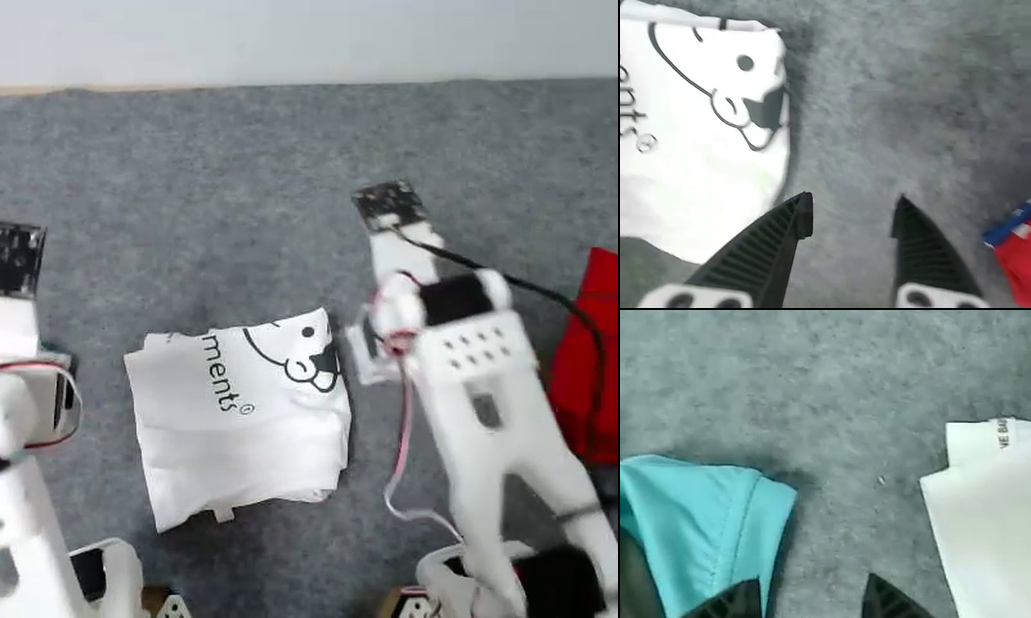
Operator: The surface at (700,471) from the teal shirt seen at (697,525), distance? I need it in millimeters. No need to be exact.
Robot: 23
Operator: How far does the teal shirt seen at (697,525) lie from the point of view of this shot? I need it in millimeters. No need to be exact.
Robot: 226
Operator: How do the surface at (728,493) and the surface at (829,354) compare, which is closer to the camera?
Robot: surface at (728,493)
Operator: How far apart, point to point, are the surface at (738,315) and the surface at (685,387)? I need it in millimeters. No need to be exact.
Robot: 46
